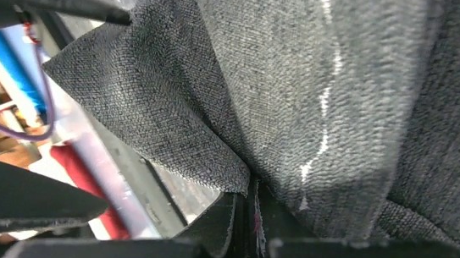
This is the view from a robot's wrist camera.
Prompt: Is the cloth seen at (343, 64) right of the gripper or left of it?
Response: That's right.

